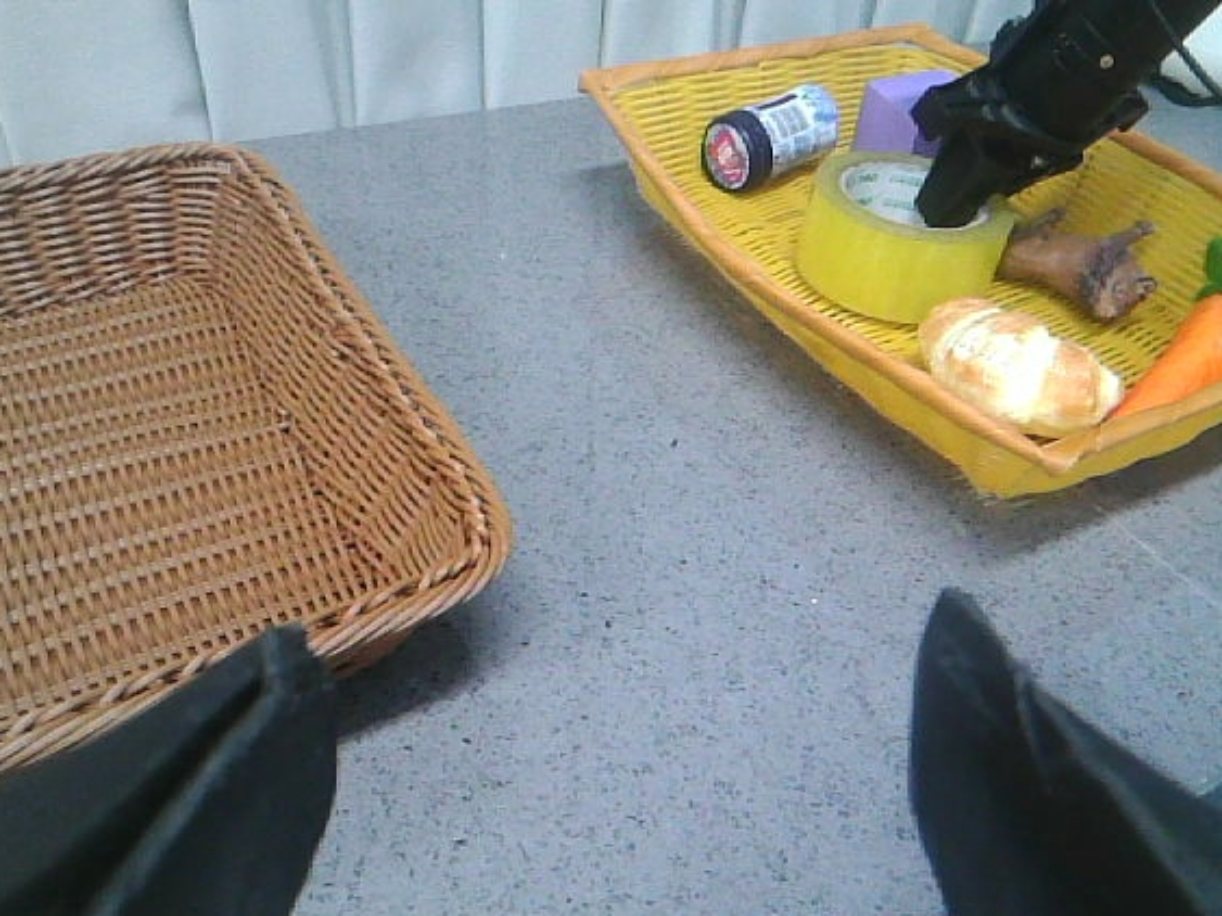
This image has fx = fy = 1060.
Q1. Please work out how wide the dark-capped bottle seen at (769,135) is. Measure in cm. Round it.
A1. approx. 4 centimeters

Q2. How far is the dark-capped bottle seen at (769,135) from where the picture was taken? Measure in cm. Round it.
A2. approx. 65 centimeters

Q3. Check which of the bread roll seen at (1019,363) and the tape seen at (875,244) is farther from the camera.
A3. the tape

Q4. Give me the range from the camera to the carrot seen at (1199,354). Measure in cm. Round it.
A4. approx. 51 centimeters

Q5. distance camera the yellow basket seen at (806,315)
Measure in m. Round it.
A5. approx. 0.48 meters

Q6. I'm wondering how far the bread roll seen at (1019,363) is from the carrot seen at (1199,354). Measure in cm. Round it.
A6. approx. 10 centimeters

